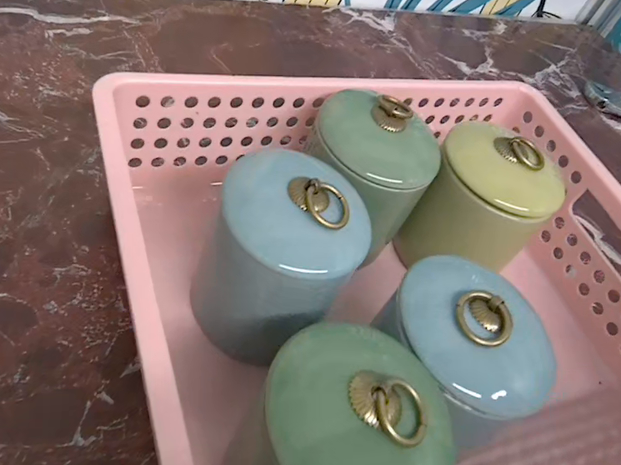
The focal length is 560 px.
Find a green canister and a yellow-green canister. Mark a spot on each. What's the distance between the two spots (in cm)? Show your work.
Green canister: pixel (375, 142), depth: about 32.7 cm
Yellow-green canister: pixel (498, 190), depth: about 33.4 cm
Gap in the image plane: about 7.9 cm
Depth gap = 33.4 - 32.7 = 0.7 cm
Distance = sqrt(gap in the image plane^2 + depth gap^2) = sqrt(7.9^2 + 0.7^2) = 7.9 cm
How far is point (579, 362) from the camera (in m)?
0.39
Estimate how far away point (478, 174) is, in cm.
33.8
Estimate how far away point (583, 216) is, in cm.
40.4
